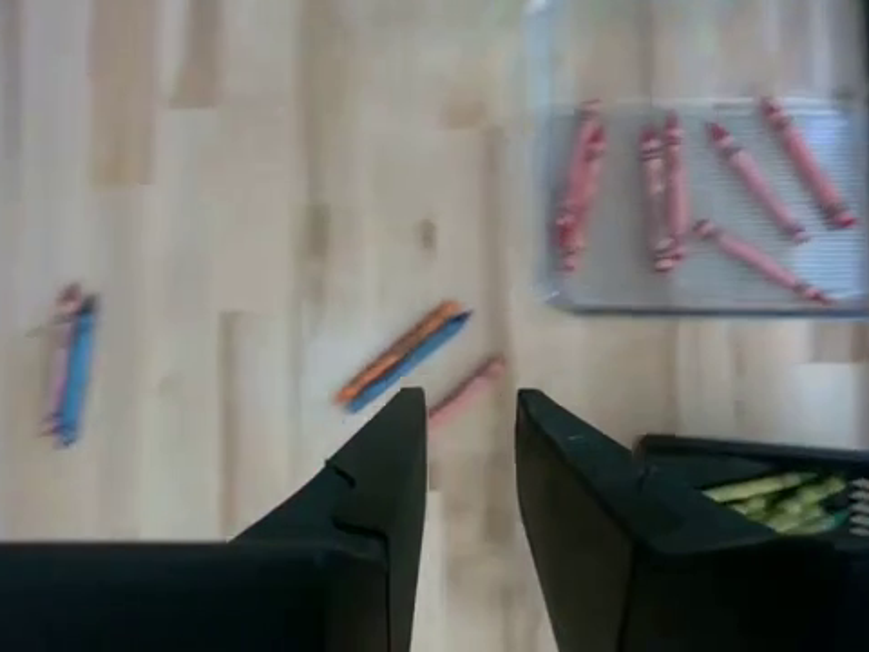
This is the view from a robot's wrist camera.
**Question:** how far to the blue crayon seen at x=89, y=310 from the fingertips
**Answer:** I estimate 33.2 cm.

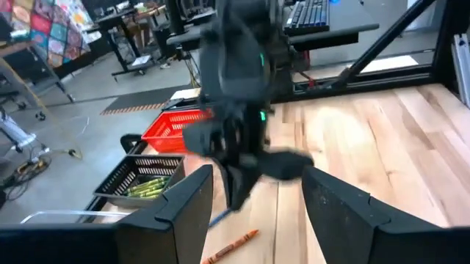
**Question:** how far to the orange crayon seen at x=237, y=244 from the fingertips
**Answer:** I estimate 27.8 cm.

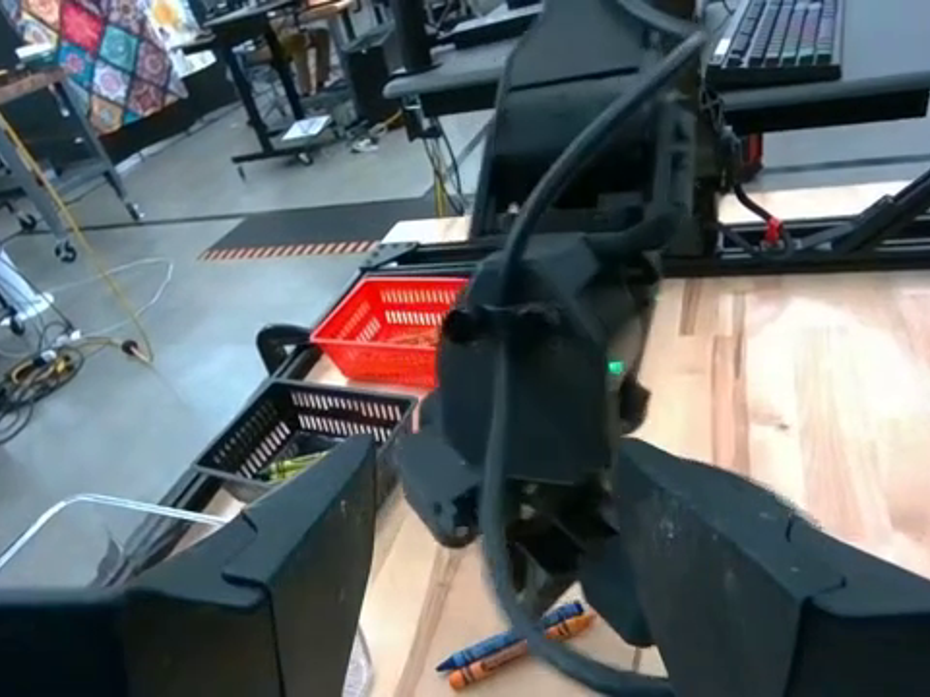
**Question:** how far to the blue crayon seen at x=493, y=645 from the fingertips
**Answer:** I estimate 29.4 cm.

